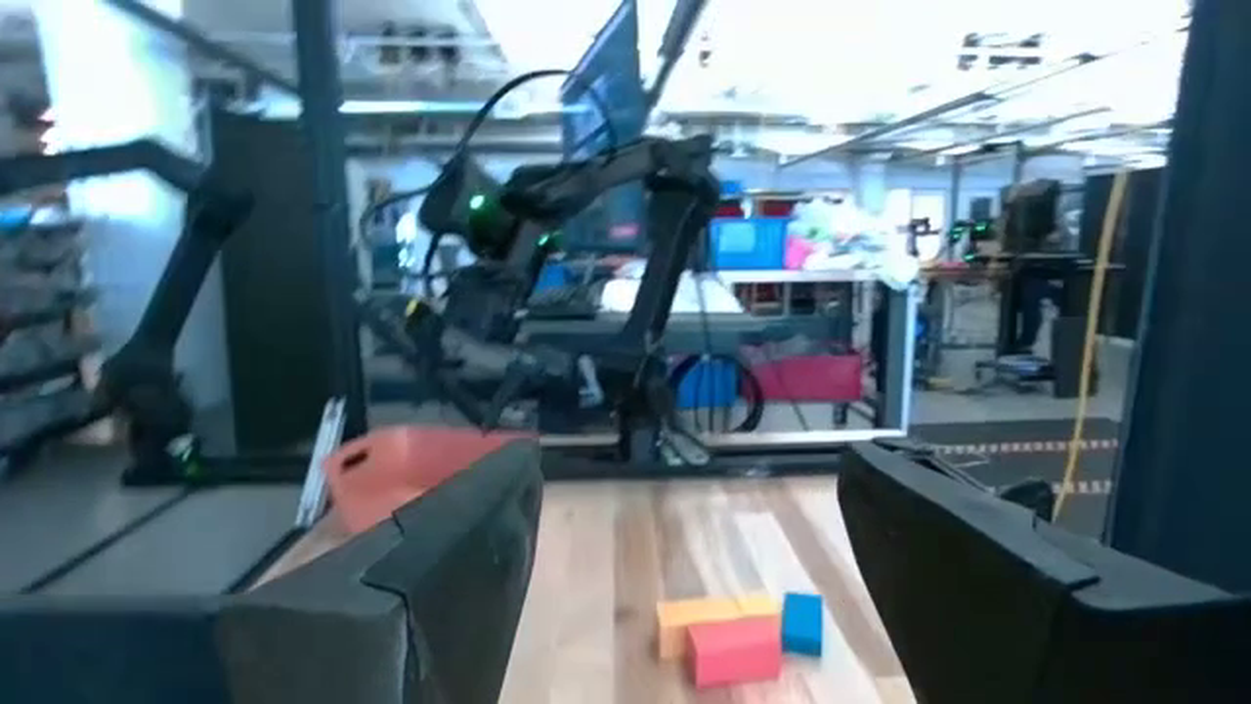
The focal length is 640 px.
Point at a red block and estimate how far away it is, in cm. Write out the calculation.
Location: (735, 646)
Opposite edges: (689, 657), (781, 645)
Apparent size = √((781 − 689)² + (657 − 645)²) = 93 px
Actual size ≈ 6.4 cm
Distance = focal length × actual size ÷ apparent size = 640 × 6.4 ÷ 93 = 44.0 cm
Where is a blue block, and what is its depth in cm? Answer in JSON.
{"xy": [802, 607], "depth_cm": 49.7}
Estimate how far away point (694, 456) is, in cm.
84.2
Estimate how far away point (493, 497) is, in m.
0.081
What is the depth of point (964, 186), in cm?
503.9
